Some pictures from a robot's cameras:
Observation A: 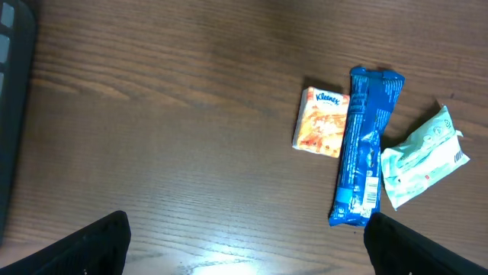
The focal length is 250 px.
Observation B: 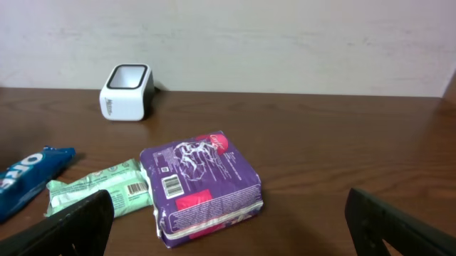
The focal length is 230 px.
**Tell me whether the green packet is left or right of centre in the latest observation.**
left

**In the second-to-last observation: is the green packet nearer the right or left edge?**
right

